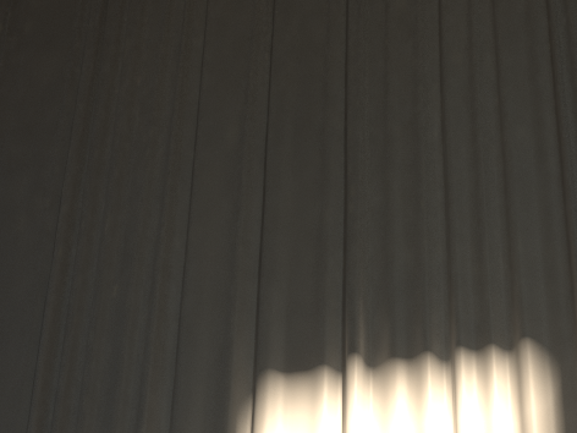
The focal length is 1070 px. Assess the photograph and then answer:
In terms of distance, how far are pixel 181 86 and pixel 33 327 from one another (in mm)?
2085

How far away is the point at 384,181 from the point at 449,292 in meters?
0.98

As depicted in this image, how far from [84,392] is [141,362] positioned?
405 millimetres

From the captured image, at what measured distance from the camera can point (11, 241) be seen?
794cm

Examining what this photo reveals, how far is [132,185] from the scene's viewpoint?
7875 millimetres

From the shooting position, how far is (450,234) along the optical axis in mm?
6722

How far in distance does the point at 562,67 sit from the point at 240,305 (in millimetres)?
2591

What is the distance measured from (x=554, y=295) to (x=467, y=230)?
0.73 m

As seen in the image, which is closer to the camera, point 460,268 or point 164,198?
point 460,268

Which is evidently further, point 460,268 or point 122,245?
point 122,245

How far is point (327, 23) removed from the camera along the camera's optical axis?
26.7ft

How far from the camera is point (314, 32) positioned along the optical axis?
813 cm

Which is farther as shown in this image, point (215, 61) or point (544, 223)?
point (215, 61)

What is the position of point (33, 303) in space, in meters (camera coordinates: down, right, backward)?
(0.60, -1.75, -7.52)

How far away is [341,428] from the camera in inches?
246

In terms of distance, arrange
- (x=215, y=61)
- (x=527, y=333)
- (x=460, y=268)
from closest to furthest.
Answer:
1. (x=527, y=333)
2. (x=460, y=268)
3. (x=215, y=61)

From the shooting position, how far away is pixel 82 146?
27.0 ft

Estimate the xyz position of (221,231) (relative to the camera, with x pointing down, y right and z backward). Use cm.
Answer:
(11, -44, -737)

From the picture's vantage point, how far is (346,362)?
252 inches

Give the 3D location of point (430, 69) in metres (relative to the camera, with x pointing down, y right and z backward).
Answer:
(-0.97, 0.97, -7.60)

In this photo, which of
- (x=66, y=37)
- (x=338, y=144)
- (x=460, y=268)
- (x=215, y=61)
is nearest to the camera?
(x=460, y=268)

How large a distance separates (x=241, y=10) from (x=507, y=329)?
349 cm

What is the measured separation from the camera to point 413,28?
7.82m
